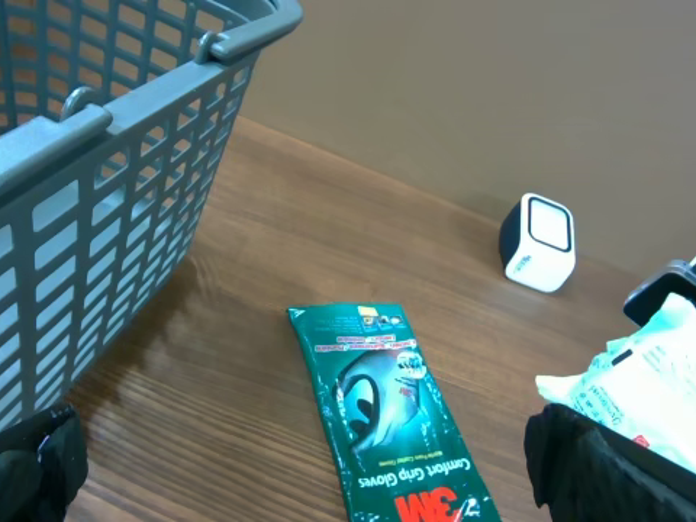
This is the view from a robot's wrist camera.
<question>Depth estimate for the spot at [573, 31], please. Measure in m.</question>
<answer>That's 0.634 m.</answer>
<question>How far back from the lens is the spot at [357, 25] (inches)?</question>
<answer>The camera is 25.9 in from the spot at [357, 25].</answer>
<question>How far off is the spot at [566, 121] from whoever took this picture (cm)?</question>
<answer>Maybe 70.6 cm.</answer>
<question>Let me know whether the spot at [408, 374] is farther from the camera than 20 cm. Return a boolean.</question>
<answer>True</answer>
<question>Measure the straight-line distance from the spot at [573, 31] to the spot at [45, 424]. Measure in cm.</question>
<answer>73.2 cm</answer>
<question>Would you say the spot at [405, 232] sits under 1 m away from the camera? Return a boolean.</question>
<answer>True</answer>
